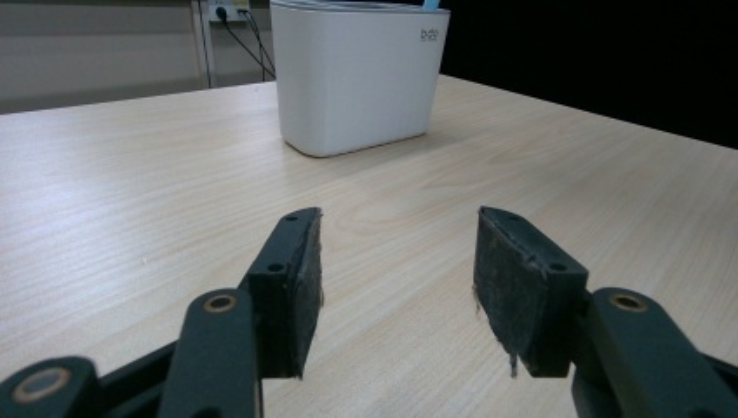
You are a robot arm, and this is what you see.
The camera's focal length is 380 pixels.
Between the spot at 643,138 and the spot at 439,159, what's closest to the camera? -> The spot at 439,159.
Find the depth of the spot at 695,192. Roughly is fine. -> 312 millimeters.
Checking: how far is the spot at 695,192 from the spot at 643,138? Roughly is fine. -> 139 millimeters.
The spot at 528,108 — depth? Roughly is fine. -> 505 millimeters.
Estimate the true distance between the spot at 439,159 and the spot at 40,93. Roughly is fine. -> 1520 millimeters.
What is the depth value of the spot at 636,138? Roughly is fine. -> 426 millimeters.
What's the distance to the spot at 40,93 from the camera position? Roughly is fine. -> 1253 millimeters.
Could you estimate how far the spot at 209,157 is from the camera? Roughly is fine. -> 304 millimeters.
